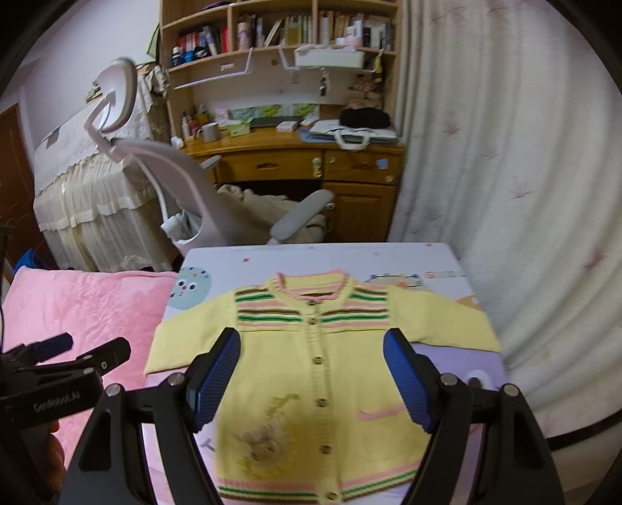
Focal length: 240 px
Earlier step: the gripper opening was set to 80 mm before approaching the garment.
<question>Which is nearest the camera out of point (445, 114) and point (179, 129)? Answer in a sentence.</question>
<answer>Point (445, 114) is closest.</answer>
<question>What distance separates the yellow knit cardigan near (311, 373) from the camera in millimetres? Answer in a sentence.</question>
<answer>Its depth is about 339 mm.</answer>
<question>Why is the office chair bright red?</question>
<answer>The office chair isn't red; it is white and grey.</answer>
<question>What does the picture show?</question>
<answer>A yellow cardigan lies spread on a small table between black gripper jaws with blue pads, with an office chair, a wooden desk with shelves and a pale curtain behind.</answer>
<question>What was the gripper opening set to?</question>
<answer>It was set to 80 mm.</answer>
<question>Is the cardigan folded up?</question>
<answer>No, it is spread out flat with its sleeves out to the sides.</answer>
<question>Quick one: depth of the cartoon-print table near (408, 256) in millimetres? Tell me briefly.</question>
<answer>Roughly 529 mm.</answer>
